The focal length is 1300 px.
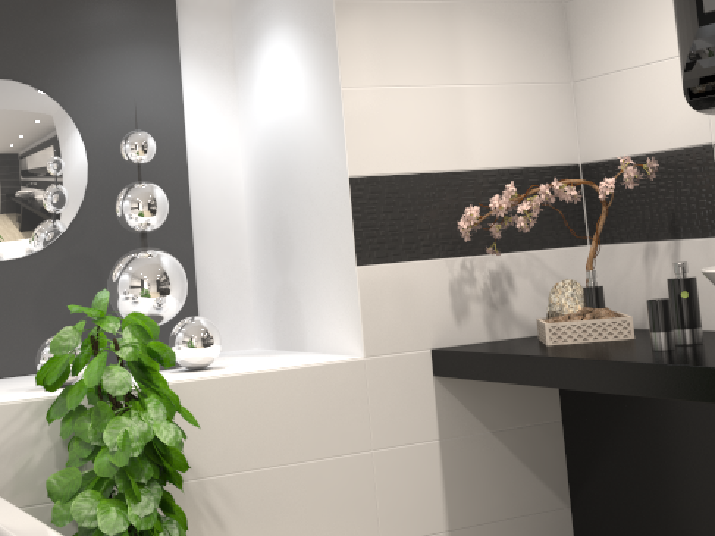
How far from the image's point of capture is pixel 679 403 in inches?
153

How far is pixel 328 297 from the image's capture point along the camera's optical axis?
14.0 ft

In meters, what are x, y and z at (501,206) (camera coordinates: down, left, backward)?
(-0.20, -0.45, -4.12)

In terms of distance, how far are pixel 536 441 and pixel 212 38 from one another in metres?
1.84

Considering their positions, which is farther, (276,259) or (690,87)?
(276,259)

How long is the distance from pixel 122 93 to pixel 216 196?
1.68 ft

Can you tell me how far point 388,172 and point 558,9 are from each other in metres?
0.90

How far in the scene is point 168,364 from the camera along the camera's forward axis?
343 centimetres

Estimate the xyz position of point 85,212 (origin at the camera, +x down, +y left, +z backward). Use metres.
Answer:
(-0.19, 0.94, -4.50)

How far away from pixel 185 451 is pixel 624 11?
6.43 feet

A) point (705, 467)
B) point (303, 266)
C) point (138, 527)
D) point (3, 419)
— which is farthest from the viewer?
point (303, 266)

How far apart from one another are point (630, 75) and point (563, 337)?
90cm

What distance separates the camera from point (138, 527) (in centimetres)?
331

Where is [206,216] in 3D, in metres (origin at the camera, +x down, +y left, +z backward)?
(-0.19, 0.55, -4.74)

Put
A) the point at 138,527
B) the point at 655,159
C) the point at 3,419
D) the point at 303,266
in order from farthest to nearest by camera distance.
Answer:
the point at 303,266 > the point at 655,159 > the point at 3,419 > the point at 138,527

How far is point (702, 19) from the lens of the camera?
11.6ft

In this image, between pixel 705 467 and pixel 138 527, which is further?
pixel 705 467

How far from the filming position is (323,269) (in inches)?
168

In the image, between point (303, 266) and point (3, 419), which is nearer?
point (3, 419)

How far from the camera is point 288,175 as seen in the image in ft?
14.6

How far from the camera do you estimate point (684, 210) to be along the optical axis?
159 inches

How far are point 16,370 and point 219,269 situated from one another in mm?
810

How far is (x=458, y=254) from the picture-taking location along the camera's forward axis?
4237mm
